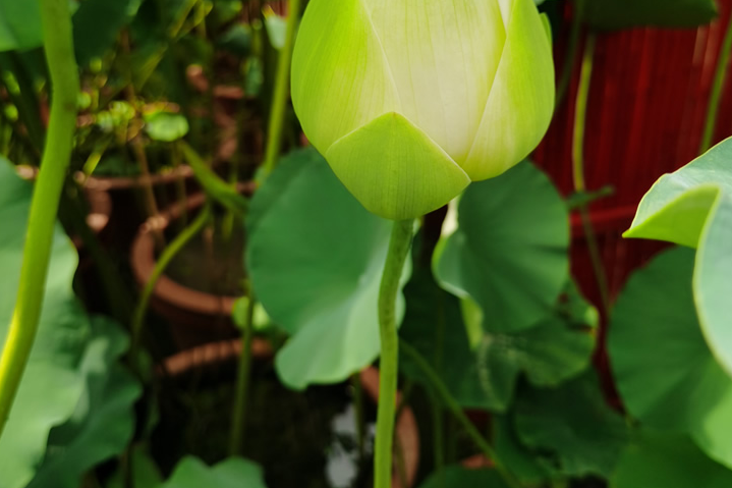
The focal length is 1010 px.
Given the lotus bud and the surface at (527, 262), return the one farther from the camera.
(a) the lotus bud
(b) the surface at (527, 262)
b
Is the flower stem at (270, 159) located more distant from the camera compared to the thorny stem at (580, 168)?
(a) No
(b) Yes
a
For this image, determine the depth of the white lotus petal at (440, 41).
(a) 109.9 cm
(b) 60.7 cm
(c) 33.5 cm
c
